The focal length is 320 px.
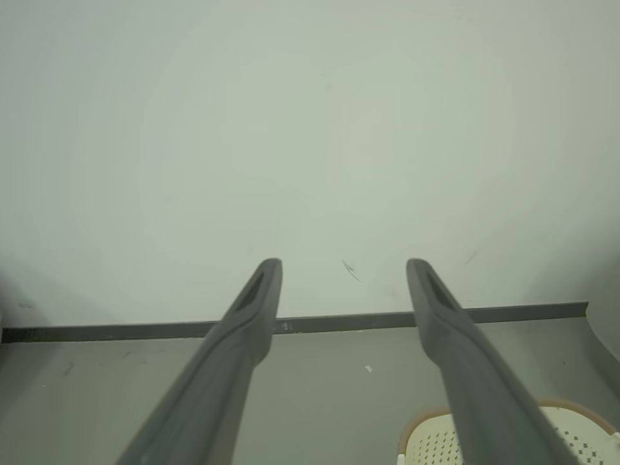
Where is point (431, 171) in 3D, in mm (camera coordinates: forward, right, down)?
(536, 215, -108)

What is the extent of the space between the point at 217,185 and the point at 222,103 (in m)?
0.14

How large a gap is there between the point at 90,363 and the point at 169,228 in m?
0.37

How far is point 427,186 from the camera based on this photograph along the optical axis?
0.55 metres

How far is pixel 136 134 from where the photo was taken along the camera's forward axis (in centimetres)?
54.6

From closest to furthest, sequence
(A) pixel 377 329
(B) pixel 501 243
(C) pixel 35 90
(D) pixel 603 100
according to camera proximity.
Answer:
1. (D) pixel 603 100
2. (C) pixel 35 90
3. (B) pixel 501 243
4. (A) pixel 377 329

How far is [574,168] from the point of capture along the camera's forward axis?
50.8 cm

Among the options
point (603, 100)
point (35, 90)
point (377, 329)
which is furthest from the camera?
point (377, 329)

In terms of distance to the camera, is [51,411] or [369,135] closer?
[369,135]

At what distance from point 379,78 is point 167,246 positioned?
50.2 centimetres

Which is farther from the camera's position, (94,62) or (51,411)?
(51,411)

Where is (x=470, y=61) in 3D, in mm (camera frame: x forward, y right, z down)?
(443, 242, -261)

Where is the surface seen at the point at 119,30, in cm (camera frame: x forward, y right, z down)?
(46.9, -27.5, -29.3)

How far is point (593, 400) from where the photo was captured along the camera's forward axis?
1.686 feet

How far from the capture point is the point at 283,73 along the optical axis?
47.9 cm

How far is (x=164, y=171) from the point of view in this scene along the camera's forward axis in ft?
1.89

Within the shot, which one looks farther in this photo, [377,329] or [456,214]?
[377,329]

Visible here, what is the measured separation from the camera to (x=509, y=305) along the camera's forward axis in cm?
68.0

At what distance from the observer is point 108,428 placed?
0.59 m

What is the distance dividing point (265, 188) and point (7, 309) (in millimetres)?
694

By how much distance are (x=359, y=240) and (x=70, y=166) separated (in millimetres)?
531

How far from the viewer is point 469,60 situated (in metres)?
0.44
